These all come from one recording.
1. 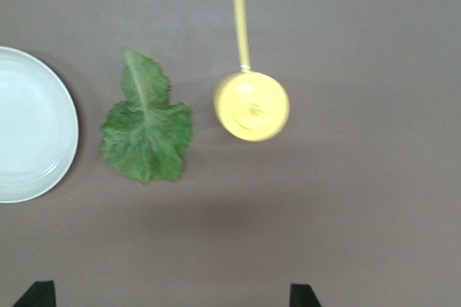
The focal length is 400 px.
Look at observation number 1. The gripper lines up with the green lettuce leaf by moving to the left.
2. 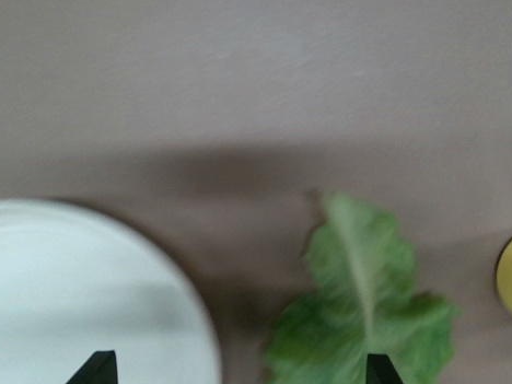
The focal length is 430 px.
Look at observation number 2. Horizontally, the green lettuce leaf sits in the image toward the right.
